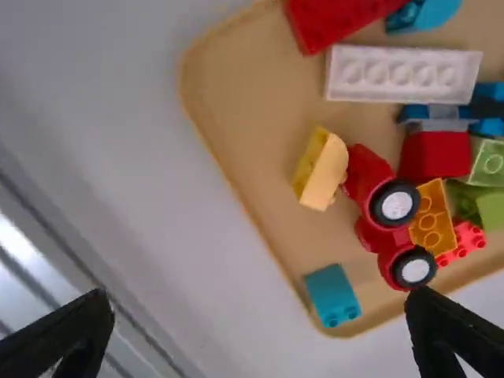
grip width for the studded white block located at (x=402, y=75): 0.033m
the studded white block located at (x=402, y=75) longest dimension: 0.101m
